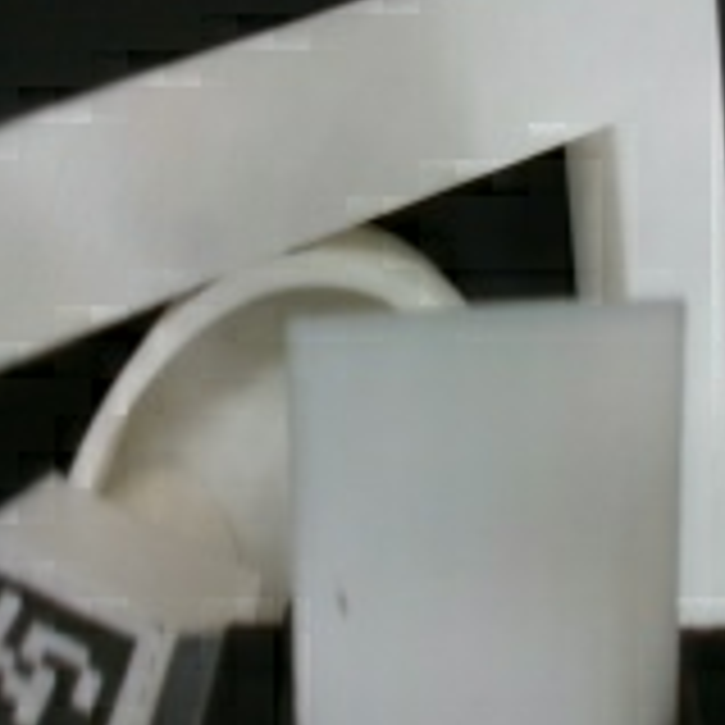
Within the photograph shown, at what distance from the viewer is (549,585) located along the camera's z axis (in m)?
0.072

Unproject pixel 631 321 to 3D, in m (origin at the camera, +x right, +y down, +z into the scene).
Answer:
(0.026, -0.002, 0.068)

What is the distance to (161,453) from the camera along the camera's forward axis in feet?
0.480

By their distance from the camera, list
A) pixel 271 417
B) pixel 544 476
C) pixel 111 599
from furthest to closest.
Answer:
pixel 271 417 > pixel 111 599 > pixel 544 476

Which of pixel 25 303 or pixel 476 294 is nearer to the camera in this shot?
pixel 25 303

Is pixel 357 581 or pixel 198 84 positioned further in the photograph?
pixel 198 84

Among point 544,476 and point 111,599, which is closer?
point 544,476

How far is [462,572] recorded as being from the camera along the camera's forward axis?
7.2 cm

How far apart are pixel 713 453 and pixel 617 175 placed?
1.39 inches

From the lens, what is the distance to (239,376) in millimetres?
145

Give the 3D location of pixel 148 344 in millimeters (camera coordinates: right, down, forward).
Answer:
(-36, -2, 125)

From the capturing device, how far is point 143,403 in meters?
0.137

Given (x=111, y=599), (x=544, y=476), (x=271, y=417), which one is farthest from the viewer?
(x=271, y=417)

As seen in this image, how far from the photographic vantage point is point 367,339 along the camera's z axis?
70 millimetres

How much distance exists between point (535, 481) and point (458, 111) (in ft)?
0.189

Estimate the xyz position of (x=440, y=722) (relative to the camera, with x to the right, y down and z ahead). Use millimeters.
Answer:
(8, 21, 74)

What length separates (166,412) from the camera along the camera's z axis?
0.143 metres

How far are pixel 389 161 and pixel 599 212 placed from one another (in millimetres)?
43

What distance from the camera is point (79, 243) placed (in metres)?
0.119

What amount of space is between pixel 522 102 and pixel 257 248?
0.153 feet

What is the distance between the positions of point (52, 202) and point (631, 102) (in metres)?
0.096

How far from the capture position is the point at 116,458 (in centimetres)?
14.0
